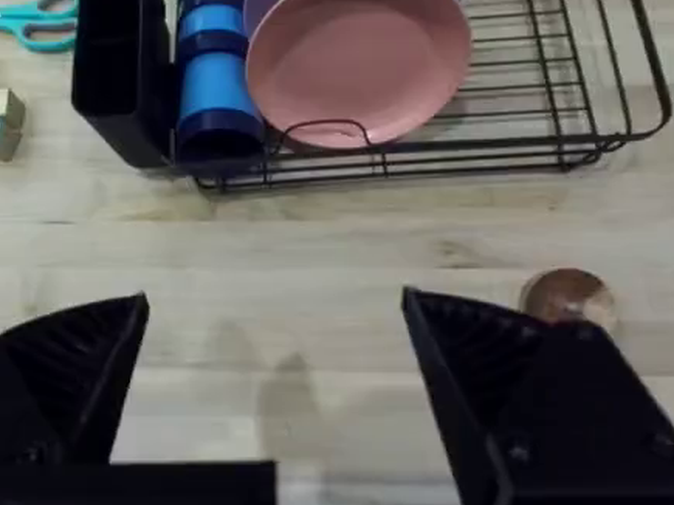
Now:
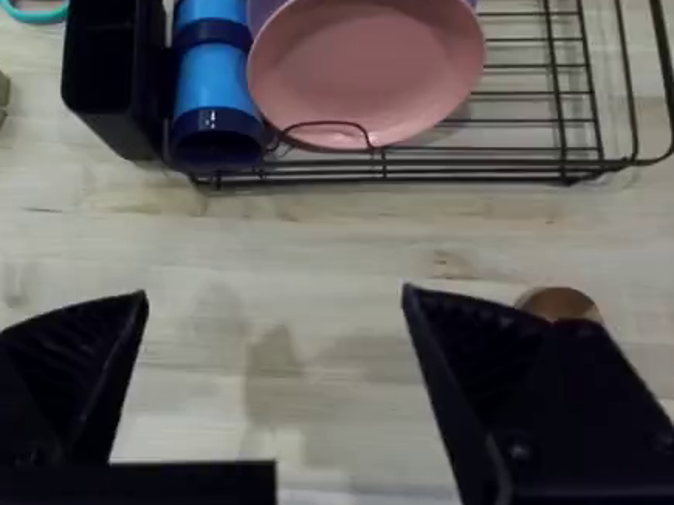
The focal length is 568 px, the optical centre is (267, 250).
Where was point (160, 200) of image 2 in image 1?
[169, 207]
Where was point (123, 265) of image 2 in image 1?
[134, 270]
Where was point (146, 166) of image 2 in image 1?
[154, 175]
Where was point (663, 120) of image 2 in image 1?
[653, 101]
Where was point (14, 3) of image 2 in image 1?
[28, 36]
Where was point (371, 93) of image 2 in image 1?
[365, 91]
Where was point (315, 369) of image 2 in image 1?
[322, 364]
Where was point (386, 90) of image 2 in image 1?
[380, 87]
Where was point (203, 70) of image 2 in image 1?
[205, 76]
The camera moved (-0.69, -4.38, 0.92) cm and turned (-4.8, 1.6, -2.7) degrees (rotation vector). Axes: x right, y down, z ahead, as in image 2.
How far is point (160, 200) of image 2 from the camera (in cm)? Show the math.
Same point in image 1: (169, 207)
Lens distortion: small
Corrected for the turn = (169, 207) rotated by (4.8, -1.6, 2.7) degrees = (155, 153)
Shift in y = 153 - 200 = -47 px
Pixels from centre = 153 - 250 = -97 px
Depth = (focal length × move down - pixels from centre × move ahead) / shift = (568 × (-4.38) - (-97) × 0.92) / (-47) = (-2487.84 - (-89.24)) / (-47) = -2398.6 / (-47) = 51.0 cm
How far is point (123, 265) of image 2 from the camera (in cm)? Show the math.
Same point in image 1: (134, 270)
Lens distortion: small
Corrected for the turn = (134, 270) rotated by (4.8, -1.6, 2.7) degrees = (117, 216)
Shift in y = 216 - 265 = -49 px
Pixels from centre = 216 - 250 = -34 px
Depth = (focal length × move down - pixels from centre × move ahead) / shift = (568 × (-4.38) - (-34) × 0.92) / (-49) = (-2487.84 - (-31.28)) / (-49) = -2456.56 / (-49) = 50.1 cm
